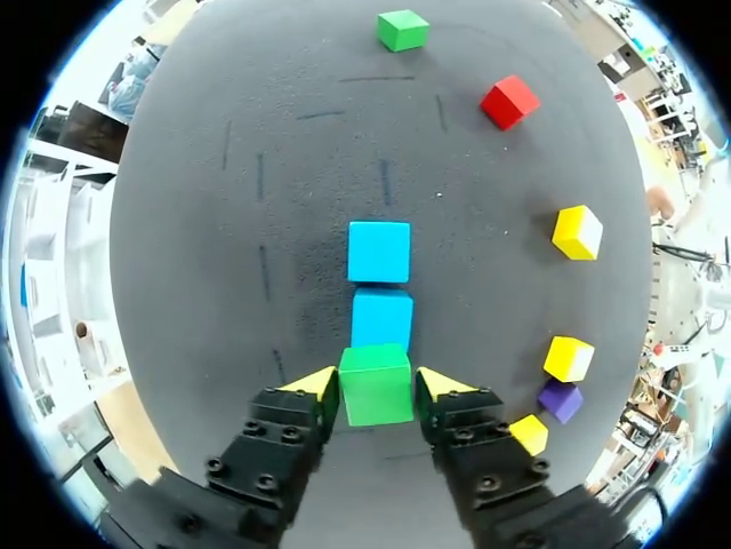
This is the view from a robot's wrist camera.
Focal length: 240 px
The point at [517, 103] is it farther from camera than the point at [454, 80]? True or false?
False

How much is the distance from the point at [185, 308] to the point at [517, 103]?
29.1 centimeters

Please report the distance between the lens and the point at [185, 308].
14.7 centimeters

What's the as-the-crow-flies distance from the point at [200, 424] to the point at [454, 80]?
38.4 centimeters

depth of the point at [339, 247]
14.7 centimeters

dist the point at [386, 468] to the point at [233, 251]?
21.5 centimeters

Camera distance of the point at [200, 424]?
15.5 centimeters

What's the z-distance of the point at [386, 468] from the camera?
16.3 centimeters

